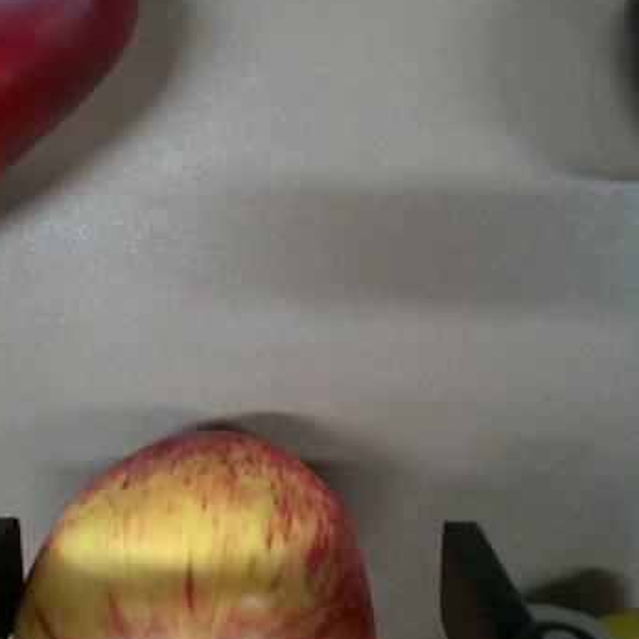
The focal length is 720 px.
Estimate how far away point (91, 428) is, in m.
0.187
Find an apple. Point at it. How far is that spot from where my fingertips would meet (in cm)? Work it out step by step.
Where the fingertips would meet: at (231, 561), depth ≈ 16.4 cm
Apple: at (199, 586), depth ≈ 12.4 cm
Forward = object depth − fingertip depth = 12.4 − 16.4 = -4.0 cm
Right of the fingertips ≈ -0.3 cm
Down from the fingertips ≈ -1.1 cm
Straight-line distance = √(forward² + right² + down²) = √((-4.0)² + (-0.3)² + (-1.1)²) = 4.2 cm
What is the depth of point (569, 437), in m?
0.175
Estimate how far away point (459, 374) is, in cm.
17.6
